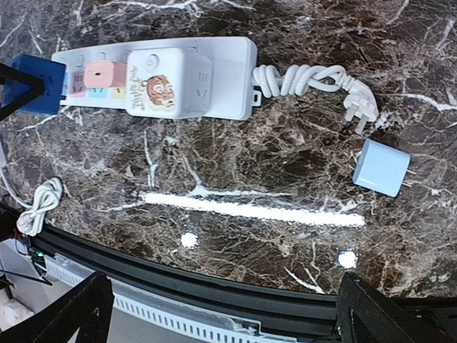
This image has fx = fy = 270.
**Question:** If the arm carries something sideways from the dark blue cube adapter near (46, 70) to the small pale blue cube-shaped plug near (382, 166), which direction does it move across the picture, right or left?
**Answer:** right

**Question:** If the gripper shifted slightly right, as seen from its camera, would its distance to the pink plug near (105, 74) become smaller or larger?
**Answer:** larger

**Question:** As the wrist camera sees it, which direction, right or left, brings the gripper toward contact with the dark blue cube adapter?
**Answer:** left

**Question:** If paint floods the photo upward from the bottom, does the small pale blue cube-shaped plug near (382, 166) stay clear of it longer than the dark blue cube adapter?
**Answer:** no

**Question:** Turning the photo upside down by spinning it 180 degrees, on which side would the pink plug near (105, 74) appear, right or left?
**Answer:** right

